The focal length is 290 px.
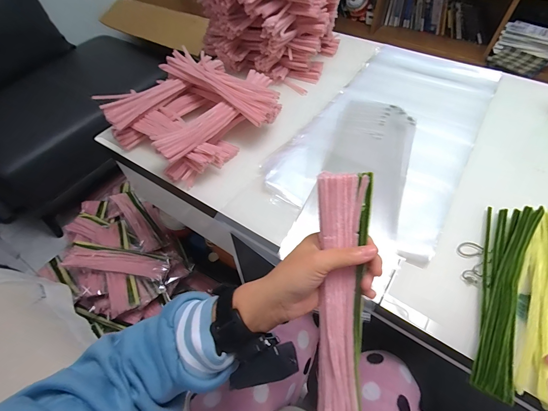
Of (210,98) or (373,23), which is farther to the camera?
(373,23)

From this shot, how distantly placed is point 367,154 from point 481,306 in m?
0.311

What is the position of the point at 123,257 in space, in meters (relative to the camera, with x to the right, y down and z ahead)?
(-0.458, 0.160, 0.876)

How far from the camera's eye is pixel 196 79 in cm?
64.4

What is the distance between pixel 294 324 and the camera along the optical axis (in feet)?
1.586

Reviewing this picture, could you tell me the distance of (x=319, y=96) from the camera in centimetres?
81.1

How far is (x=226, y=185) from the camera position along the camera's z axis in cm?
59.8

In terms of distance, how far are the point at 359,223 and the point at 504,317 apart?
0.892 ft

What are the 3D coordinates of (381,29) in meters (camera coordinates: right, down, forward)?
(0.821, -1.344, 2.191)

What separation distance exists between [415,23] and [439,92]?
1.936 metres

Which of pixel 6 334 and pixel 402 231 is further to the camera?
pixel 6 334

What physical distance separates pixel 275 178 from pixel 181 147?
18.2 cm

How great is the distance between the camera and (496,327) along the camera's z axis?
0.371 metres

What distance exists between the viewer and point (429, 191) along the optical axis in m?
0.523

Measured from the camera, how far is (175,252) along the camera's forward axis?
0.925 meters

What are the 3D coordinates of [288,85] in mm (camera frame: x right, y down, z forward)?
(38, -329, 787)

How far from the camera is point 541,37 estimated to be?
161.9 cm

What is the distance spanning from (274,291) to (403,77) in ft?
2.301

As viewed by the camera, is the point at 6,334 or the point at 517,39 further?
the point at 517,39

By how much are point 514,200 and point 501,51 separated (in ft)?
5.650

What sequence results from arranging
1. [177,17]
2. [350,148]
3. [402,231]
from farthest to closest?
[177,17] → [350,148] → [402,231]

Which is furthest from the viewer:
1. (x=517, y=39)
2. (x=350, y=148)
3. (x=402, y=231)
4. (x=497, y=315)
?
(x=517, y=39)

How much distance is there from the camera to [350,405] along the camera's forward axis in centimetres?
30.4
